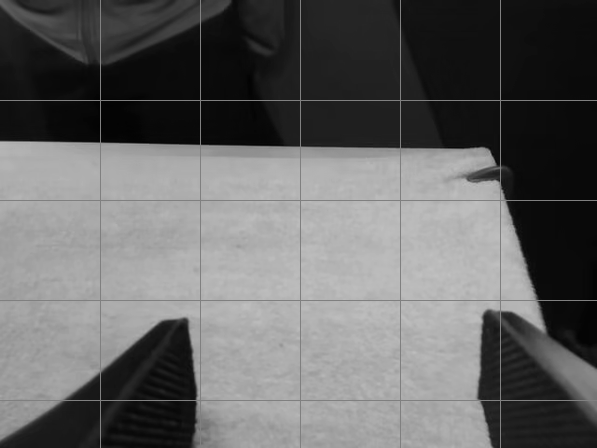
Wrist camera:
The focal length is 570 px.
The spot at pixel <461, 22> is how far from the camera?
~931 mm

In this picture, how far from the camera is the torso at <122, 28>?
~800 mm

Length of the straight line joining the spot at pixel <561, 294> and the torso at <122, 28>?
~984 mm

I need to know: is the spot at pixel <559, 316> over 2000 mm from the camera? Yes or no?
no

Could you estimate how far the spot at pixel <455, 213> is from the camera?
~626 mm

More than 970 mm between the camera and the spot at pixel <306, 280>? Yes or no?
no

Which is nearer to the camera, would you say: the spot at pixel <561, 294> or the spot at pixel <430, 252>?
the spot at pixel <430, 252>

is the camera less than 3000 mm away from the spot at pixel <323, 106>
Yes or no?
yes

